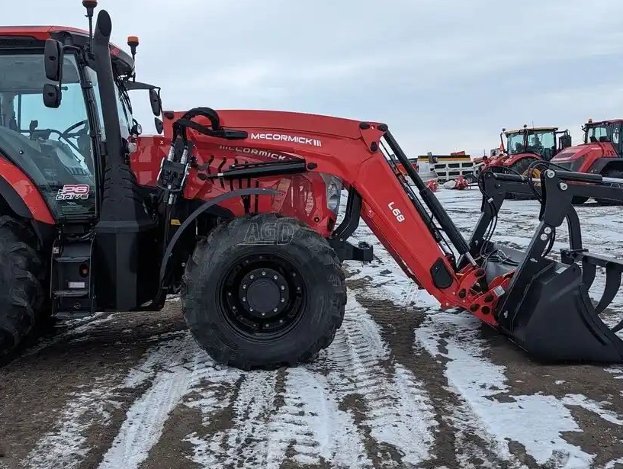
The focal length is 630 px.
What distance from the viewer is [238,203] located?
4388mm

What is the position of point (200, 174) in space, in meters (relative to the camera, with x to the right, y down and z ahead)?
(-0.78, -0.42, 4.42)

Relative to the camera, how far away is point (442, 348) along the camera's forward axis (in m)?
4.60

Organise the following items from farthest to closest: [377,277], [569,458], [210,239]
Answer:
[377,277]
[210,239]
[569,458]

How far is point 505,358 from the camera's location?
14.1 ft

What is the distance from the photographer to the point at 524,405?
136 inches

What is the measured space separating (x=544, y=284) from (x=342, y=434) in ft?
6.06

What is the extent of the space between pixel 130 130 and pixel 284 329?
213 centimetres

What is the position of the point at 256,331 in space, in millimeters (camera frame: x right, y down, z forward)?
(-365, 638, 4157)

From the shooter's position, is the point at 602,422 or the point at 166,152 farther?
the point at 166,152

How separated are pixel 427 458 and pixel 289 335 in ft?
4.76

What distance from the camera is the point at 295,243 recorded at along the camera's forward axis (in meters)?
4.06

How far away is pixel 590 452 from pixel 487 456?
45 centimetres

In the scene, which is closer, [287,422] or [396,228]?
[287,422]

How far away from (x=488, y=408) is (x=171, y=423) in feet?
5.47

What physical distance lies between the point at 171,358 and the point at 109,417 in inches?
43.1

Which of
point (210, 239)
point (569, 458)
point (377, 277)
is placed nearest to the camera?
point (569, 458)

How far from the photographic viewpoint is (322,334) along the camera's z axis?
4091mm

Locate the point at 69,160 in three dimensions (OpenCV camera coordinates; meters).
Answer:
(-1.74, -0.53, 4.44)

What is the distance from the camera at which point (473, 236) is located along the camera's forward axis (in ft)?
18.2

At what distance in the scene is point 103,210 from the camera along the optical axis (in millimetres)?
4284

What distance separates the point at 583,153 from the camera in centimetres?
2091

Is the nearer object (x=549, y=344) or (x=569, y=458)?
(x=569, y=458)
